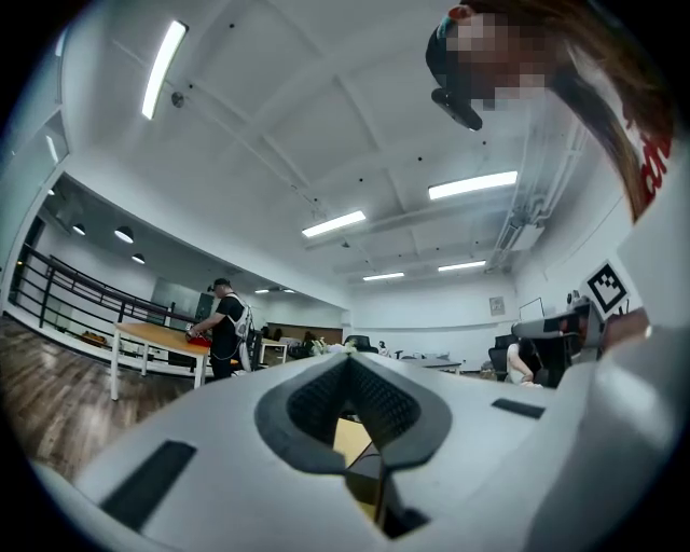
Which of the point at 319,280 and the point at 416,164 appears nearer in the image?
the point at 416,164

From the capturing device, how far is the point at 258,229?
3.14 meters

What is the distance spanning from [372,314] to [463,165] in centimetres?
464.4

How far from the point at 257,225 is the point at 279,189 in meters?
0.94

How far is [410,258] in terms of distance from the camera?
4.27 meters

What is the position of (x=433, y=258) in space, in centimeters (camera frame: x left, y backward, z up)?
(-234.7, -398.4, 46.0)

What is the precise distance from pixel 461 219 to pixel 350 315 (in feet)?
14.48

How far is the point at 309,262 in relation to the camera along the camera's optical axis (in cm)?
443.3

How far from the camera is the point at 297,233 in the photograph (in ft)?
13.00

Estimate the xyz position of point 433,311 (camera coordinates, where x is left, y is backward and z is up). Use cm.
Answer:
(-265.4, -446.2, -106.7)

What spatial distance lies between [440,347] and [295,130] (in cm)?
588.0

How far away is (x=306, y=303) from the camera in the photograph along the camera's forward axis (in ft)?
21.69

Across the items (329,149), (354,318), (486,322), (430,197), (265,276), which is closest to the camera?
(430,197)

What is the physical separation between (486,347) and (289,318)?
6919 mm

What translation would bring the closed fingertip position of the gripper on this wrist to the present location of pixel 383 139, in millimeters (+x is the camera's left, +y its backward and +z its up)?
(-527, -1757, 1972)

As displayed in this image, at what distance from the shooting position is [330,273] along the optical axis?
16.917 ft

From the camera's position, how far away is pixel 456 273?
436.9cm

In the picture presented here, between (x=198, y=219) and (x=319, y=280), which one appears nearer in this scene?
(x=198, y=219)

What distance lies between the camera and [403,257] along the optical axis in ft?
14.36

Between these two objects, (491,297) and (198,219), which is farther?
(491,297)

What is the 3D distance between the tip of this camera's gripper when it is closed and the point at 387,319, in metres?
5.29

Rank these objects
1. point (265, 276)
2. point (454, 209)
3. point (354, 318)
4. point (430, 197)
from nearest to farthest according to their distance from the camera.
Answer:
point (430, 197) → point (454, 209) → point (265, 276) → point (354, 318)

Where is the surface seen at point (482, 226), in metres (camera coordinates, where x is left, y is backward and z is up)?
(-3.035, -2.894, 1.078)

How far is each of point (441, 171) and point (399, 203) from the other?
940 mm

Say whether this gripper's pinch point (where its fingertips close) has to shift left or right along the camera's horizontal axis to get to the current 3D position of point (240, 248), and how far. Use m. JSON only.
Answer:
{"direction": "left", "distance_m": 2.011}

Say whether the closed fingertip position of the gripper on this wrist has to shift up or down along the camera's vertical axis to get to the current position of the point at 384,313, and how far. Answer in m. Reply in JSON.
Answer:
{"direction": "down", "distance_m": 1.178}

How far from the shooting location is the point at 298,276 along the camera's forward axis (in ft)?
13.14
